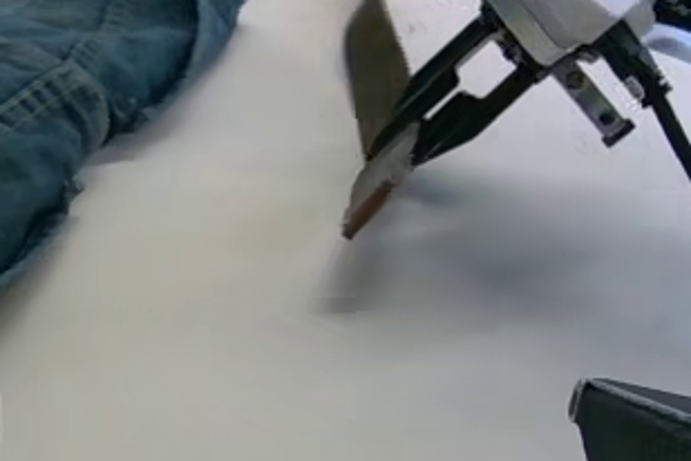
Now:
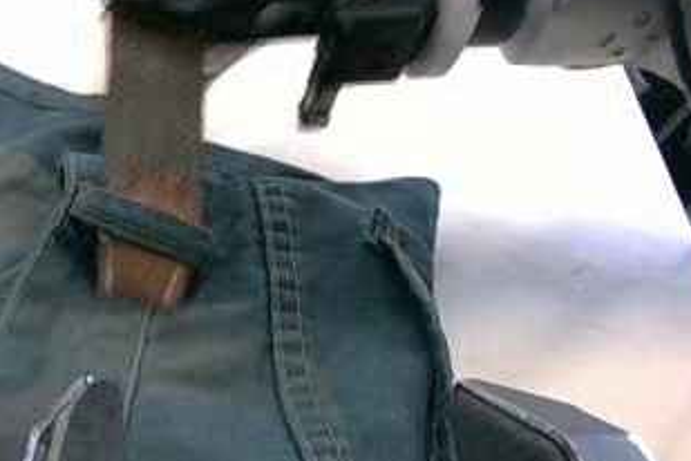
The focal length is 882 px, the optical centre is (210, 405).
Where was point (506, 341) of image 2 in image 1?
hidden
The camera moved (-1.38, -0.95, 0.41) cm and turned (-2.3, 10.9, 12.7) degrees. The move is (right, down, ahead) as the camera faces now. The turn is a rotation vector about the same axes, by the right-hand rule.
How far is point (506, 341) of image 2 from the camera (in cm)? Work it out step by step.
In image 1: hidden, so can't triangulate
Depth ≈ 30.8 cm
